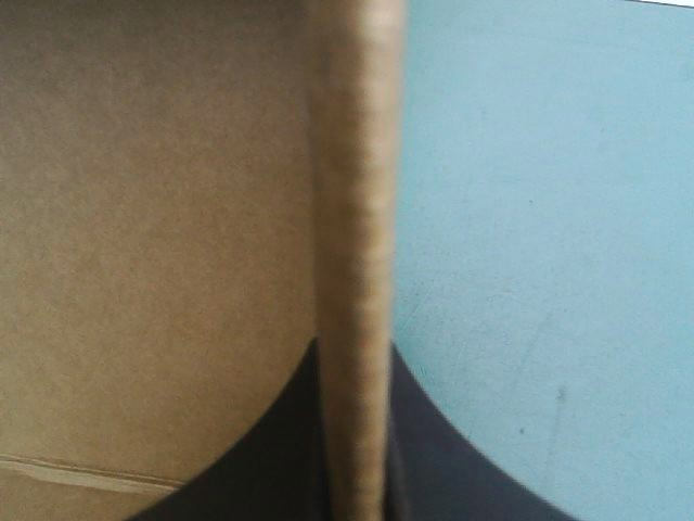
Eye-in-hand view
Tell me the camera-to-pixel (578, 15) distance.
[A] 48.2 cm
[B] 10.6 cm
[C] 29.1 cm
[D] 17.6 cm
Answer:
A
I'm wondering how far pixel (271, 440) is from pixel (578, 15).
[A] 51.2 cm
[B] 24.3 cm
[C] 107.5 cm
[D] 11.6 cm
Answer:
A
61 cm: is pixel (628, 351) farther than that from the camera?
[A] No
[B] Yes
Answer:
A
